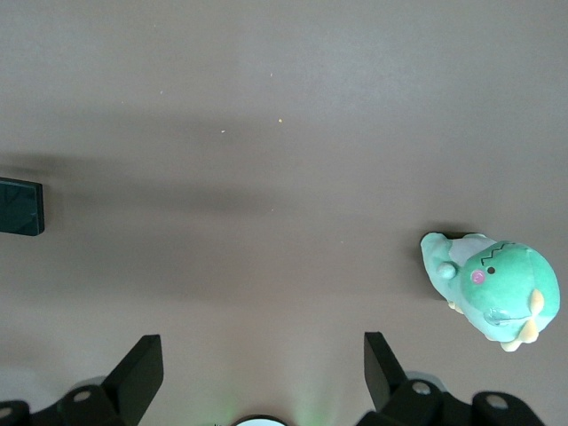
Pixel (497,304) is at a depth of 0.393 meters.
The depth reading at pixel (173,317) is 0.596 meters.
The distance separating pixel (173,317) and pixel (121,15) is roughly 0.465 meters.
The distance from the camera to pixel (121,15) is 0.442 meters.
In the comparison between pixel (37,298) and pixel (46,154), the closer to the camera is pixel (46,154).
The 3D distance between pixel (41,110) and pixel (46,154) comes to 0.063 meters.
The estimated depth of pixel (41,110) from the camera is 0.481 meters.
